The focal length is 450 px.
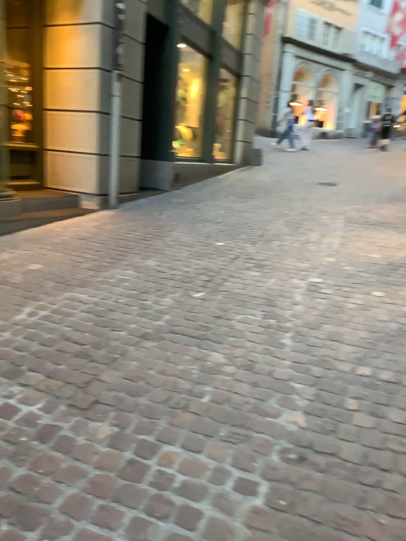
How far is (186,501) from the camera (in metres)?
1.43

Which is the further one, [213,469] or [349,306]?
[349,306]

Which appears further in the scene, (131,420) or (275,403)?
(275,403)

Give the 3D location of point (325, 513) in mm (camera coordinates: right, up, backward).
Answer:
(392, -791, -1413)

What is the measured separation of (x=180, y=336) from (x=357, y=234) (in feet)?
10.0

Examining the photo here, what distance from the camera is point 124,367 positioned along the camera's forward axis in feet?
7.13

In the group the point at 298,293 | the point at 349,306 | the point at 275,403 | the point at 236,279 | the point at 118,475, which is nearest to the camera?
the point at 118,475

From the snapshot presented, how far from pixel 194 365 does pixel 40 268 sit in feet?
5.81

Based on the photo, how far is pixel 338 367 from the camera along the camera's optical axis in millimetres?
2254

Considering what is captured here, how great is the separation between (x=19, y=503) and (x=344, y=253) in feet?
11.4

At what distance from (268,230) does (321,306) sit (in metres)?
2.00

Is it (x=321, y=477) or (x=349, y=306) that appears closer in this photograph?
(x=321, y=477)

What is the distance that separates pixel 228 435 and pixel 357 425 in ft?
1.78

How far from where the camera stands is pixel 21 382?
201 cm

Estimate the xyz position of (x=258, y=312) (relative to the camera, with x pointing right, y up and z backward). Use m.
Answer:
(0.36, -0.31, -2.86)

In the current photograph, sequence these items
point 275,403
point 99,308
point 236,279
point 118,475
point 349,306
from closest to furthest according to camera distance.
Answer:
1. point 118,475
2. point 275,403
3. point 99,308
4. point 349,306
5. point 236,279

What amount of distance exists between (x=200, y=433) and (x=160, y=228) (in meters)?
3.21

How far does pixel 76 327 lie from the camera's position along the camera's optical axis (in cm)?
254

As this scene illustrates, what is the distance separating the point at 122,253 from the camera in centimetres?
387

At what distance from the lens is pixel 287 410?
190cm

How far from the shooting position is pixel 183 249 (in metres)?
4.09

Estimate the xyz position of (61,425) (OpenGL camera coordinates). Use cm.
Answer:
(-56, -63, -176)

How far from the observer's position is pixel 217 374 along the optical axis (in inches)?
84.6
